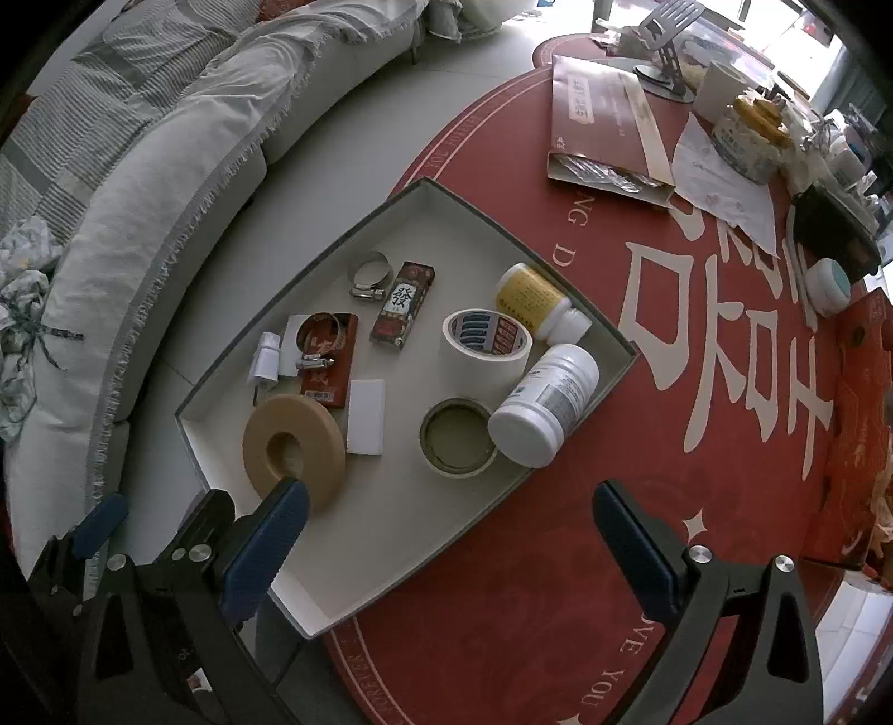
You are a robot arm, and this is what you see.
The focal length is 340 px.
1. From this photo, how wide is the dark red box? [cm] Number only.
2.5
2. Find the depth of the shallow grey-rimmed white tray. [cm] Number only.
21.1
3. What distance separates the brown booklet from the camera? [cm] Number only.
25.5
4. Camera-to-white plug adapter range? [cm] Number only.
22.4
